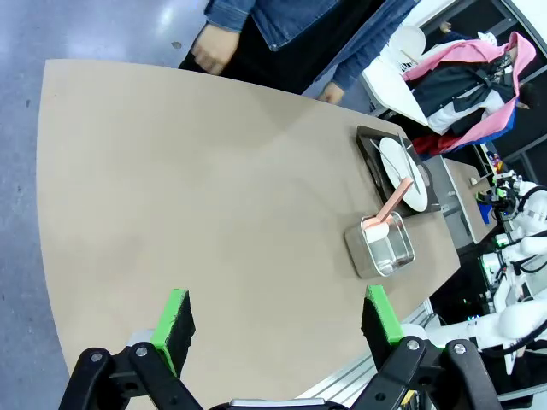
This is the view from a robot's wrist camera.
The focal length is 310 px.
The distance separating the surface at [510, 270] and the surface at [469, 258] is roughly 0.63 m.
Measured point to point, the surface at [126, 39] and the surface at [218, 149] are 1.51 m apart.
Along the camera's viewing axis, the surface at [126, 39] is 1.48 m out.
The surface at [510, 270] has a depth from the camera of 1.86 m.
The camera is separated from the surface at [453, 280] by 1.83 m.
